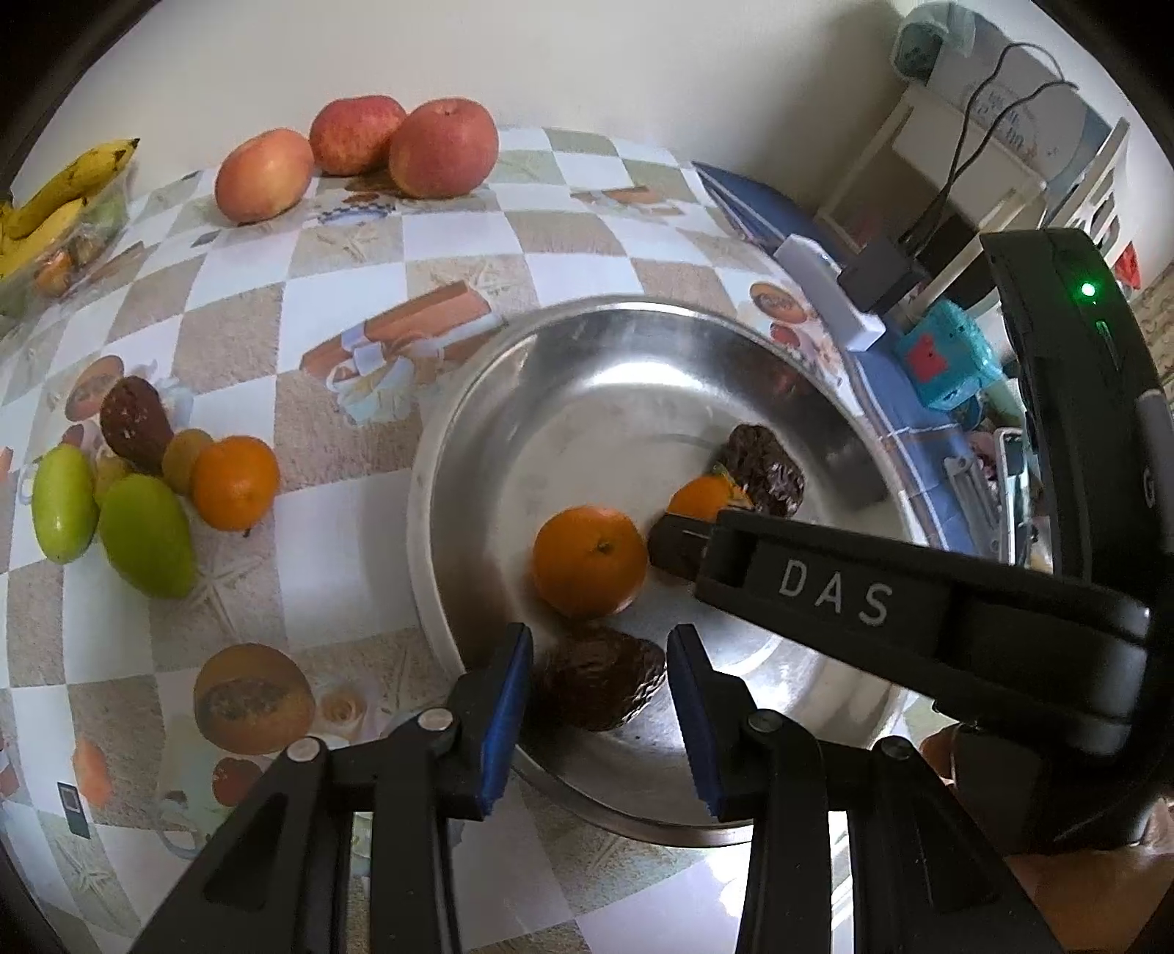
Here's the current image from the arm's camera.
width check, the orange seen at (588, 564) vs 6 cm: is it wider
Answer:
nope
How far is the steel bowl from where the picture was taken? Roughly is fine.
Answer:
20 cm
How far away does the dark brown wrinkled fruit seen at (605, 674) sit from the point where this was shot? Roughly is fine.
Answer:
13 cm
